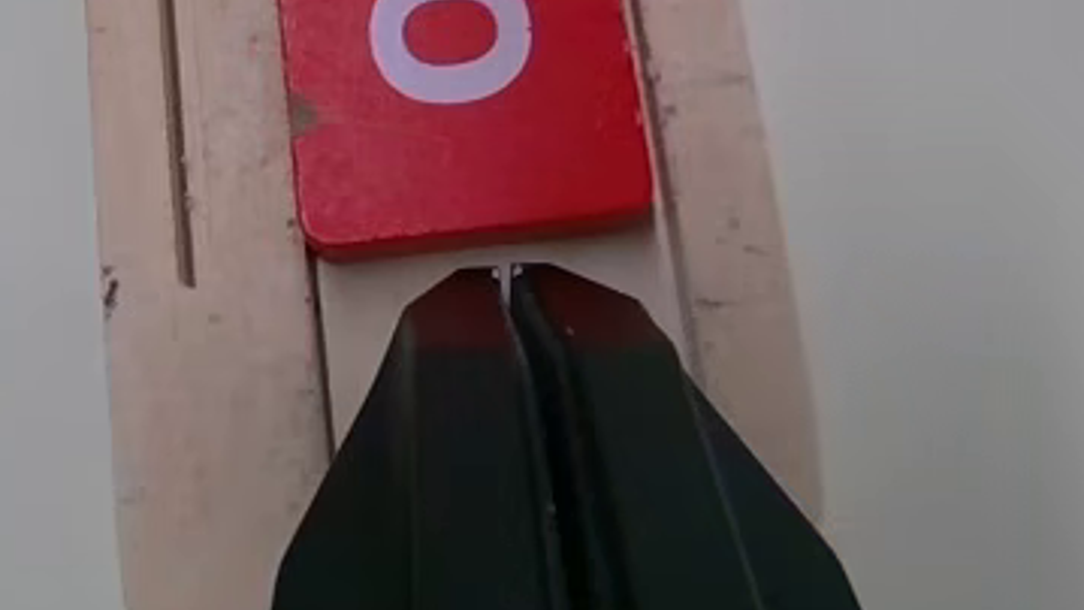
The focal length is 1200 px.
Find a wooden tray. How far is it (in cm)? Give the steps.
Pixel: (243, 345)
Endpoints: (93, 68), (737, 20)
Size in the image = sqrt((737 - 93)**2 + (68 - 20)**2) = 646 px
Physical size ~ 5.9 cm
Depth = focal length * physical size / size in the image = 1200 * 5.9 / 646 = 11.0 cm
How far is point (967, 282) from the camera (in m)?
0.122
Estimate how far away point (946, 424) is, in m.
0.119
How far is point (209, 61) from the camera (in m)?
0.109
